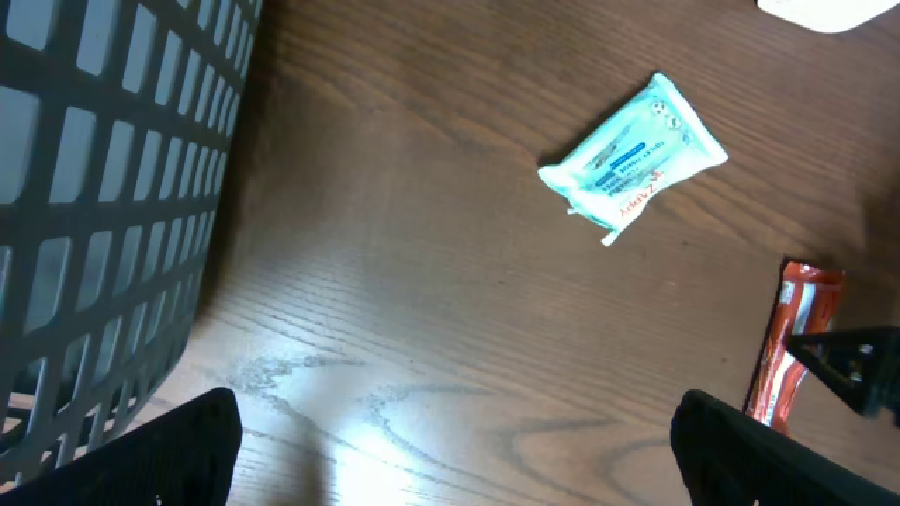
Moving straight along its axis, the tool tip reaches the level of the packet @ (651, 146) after 269 millimetres.
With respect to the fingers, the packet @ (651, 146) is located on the right.
